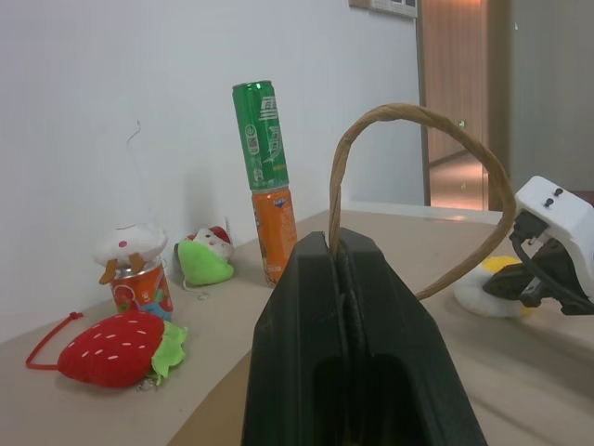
1. Tell me the distance from the viewpoint to the point at 258,190. In cm, please. Answer in JSON.
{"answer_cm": 50.1}
2. Depth reading at the point at 138,299 (cm)? Answer in JSON.
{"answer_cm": 43.0}
3. Along the viewing direction, how far away is the point at 148,282 (cm)? Answer in JSON.
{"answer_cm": 43.6}
4. Check if the point at 183,345 is closer to camera than the point at 221,243. Answer in JSON.
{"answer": true}
